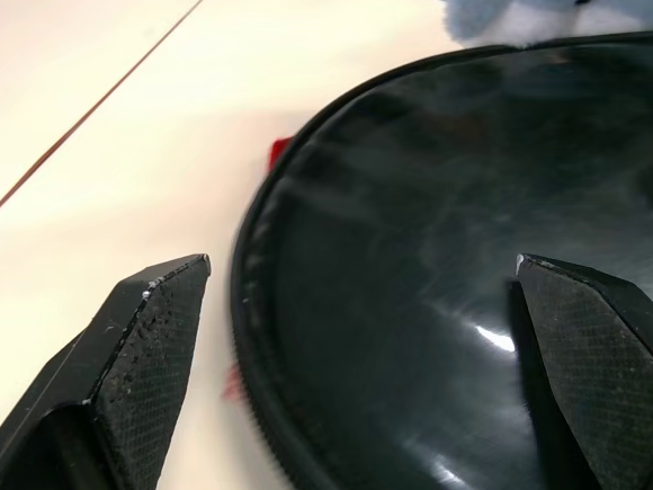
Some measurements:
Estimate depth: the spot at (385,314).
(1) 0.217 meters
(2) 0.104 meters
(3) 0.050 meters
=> (2) 0.104 meters
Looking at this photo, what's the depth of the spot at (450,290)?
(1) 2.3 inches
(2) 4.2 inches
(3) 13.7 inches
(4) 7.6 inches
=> (2) 4.2 inches
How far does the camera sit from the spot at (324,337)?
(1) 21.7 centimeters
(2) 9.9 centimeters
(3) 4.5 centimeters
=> (2) 9.9 centimeters
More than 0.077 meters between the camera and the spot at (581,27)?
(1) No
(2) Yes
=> (2) Yes
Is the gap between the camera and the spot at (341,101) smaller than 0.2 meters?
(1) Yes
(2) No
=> (1) Yes
